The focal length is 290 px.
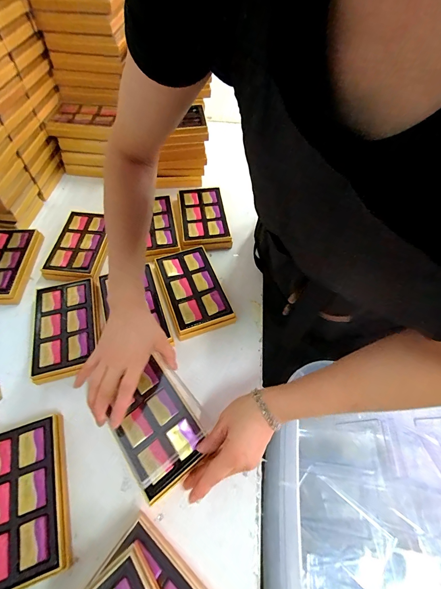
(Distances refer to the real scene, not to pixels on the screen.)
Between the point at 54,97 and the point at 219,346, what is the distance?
0.689 meters

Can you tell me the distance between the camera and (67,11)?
1.915 ft

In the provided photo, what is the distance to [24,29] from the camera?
1.649 ft

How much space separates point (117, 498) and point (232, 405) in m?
0.202

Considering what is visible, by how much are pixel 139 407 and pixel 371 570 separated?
2.009 ft

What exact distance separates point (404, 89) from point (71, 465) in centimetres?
51.6

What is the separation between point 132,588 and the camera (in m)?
0.307

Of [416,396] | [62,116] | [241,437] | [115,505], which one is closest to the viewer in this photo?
[416,396]

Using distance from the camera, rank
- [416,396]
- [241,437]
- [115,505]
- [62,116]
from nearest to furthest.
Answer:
[416,396] → [241,437] → [115,505] → [62,116]

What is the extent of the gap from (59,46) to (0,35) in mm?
171

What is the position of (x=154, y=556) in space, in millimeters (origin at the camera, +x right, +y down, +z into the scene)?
(-77, 288, 347)

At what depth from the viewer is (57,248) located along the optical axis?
21.65 inches

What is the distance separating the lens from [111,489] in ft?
1.351

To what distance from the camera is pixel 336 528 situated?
0.720 meters

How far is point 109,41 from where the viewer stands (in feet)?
2.302

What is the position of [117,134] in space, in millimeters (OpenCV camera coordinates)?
(-132, -205, 340)

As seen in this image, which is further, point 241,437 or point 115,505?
point 115,505

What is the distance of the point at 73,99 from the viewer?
2.214ft

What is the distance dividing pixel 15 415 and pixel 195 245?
40.9 cm

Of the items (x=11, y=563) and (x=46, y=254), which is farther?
(x=46, y=254)

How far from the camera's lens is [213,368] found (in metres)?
0.491

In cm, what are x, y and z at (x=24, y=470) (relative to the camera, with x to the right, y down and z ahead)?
(-25.2, 22.1, 37.1)
